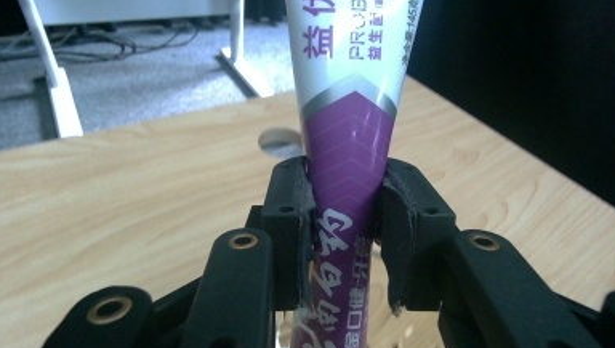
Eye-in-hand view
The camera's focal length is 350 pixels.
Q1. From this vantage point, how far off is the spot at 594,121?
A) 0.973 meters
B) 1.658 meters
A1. A)

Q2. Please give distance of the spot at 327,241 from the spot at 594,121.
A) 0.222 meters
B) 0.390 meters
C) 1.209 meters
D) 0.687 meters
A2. C)

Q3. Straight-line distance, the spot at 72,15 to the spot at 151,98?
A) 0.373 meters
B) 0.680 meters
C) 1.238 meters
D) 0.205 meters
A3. A)

